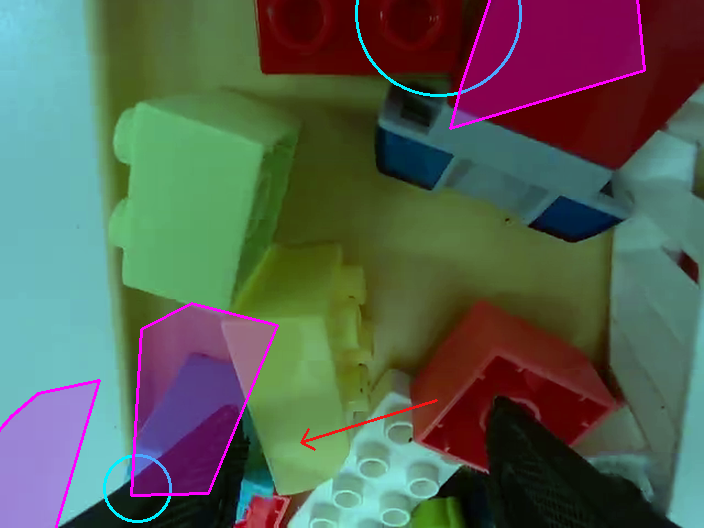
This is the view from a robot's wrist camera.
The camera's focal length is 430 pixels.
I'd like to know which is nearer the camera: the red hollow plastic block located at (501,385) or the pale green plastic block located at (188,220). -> the pale green plastic block
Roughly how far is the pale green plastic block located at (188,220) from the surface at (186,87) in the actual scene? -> 0.036 m
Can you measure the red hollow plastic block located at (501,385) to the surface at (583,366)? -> 0.021 m
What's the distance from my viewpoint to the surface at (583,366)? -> 0.099 m
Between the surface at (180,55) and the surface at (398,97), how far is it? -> 0.046 m
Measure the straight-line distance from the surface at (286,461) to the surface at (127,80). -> 0.086 m
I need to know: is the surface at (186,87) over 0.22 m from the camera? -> nope
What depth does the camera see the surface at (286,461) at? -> 0.094 m
